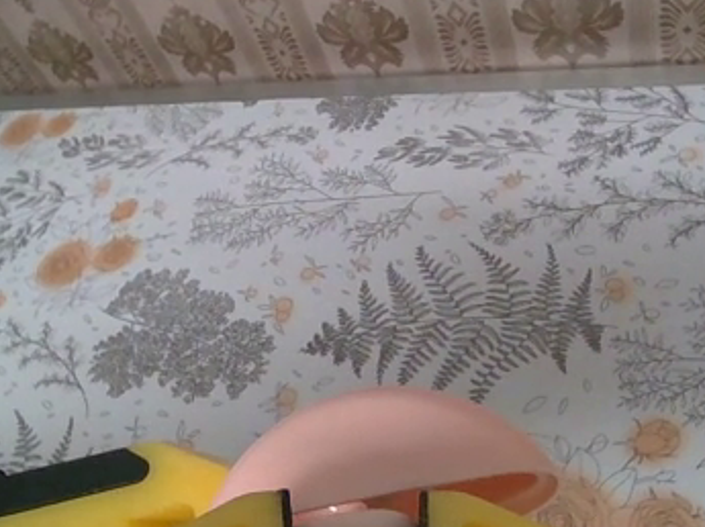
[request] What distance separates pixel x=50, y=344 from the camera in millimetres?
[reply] roughly 505 millimetres
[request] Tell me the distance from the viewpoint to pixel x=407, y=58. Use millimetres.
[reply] roughly 568 millimetres
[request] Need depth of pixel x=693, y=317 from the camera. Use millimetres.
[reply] roughly 384 millimetres
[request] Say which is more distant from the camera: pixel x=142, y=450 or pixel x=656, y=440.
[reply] pixel x=656, y=440
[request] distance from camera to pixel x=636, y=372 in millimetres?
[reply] roughly 377 millimetres
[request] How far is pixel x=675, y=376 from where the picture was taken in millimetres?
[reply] roughly 369 millimetres
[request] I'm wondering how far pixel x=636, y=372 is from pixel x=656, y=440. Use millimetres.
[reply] roughly 34 millimetres
